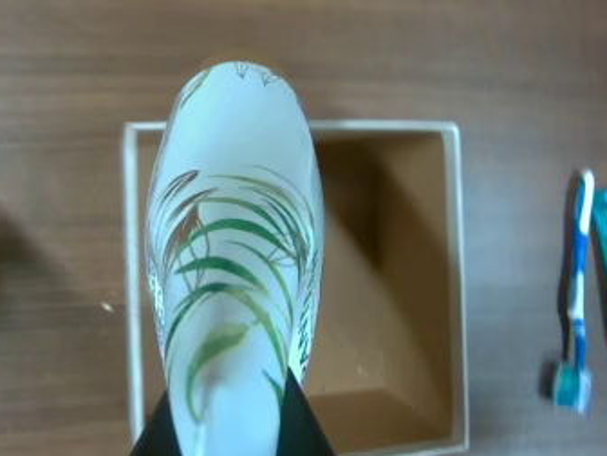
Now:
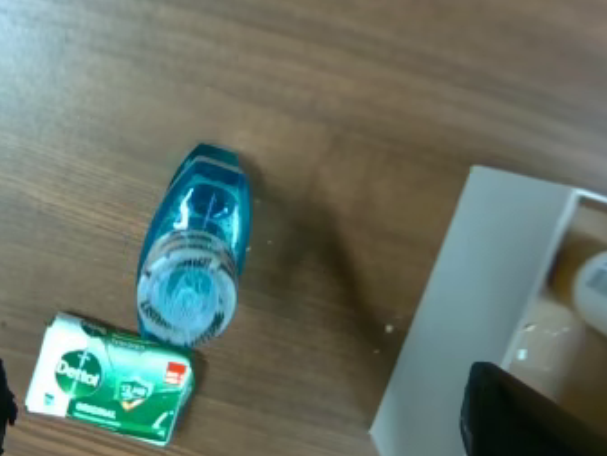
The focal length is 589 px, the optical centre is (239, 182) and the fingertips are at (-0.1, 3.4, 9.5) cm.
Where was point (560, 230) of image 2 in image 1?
[131, 164]
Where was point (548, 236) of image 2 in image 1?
[125, 172]
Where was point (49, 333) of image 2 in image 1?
out of view
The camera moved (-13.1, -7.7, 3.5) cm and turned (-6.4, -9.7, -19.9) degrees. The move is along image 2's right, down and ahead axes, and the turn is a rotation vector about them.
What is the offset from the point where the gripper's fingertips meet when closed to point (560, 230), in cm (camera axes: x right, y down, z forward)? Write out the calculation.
In image 1: (131, 164)
Lens distortion: small
With the camera's turn undone = (131, 164) rotated by (6.4, 9.7, 19.9) degrees = (253, 81)
Parallax in x = 253 - 560 = -307 px
Pixels from centre = 253 - 239 = 14 px
Depth = (focal length × move right - pixels from centre × move ahead) / parallax = (589 × (-13.1) - 14 × 3.5) / (-307) = (-7715.9 - 49) / (-307) = -7764.9 / (-307) = 25.3 cm
Right of the camera ≈ 14.0 cm
Down from the camera ≈ 2.1 cm
Offset = (right, down, depth) - fingertips = (14.0, 2.1, 25.3) - (-0.1, 3.4, 9.5) = (14.1, -1.3, 15.8) cm
If I closed now, would that point be between the fingertips? no
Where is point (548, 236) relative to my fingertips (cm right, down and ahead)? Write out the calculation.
In image 1: (125, 172)
Lens distortion: small
With the camera's turn undone = (125, 172) rotated by (6.4, 9.7, 19.9) degrees = (245, 87)
Parallax in x = 245 - 548 = -303 px
Pixels from centre = 245 - 239 = 6 px
Depth = (focal length × move right - pixels from centre × move ahead) / parallax = (589 × (-13.1) - 6 × 3.5) / (-303) = (-7715.9 - 21) / (-303) = -7736.9 / (-303) = 25.5 cm
Right of the camera = (x - centre x) × depth / focal length = (548 - 239) × 25.5 / 589 = 13.4 cm
Down from the camera = (y - centre y) × depth / focal length = (236 - 182) × 25.5 / 589 = 2.3 cm
Offset = (right, down, depth) - fingertips = (13.4, 2.3, 25.5) - (-0.1, 3.4, 9.5) = (13.5, -1.1, 16.0) cm
If I closed now, would that point be between the fingertips? no
